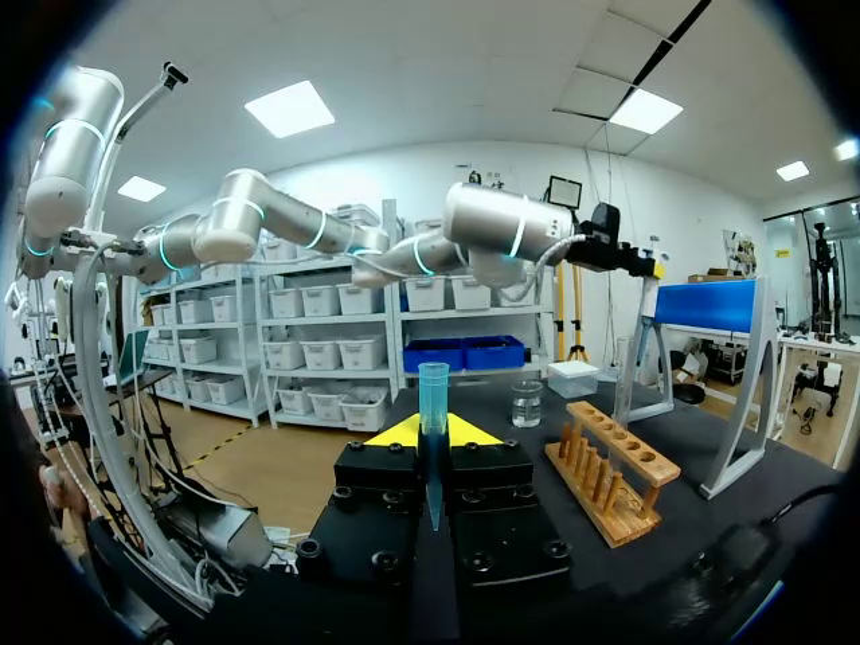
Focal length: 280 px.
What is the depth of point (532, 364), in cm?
195.3
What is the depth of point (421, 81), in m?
1.551
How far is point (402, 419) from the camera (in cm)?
60.9
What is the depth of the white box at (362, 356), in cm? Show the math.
Physical span ≈ 24.1 cm
Edge pixels: (360, 338), (365, 370)
Apparent span = sqrt((365 - 360)^2 + (370 - 338)^2) = 32 px
Distance from the camera = focal length * physical span / apparent span = 280 * 24.1 / 32 = 210.9 cm
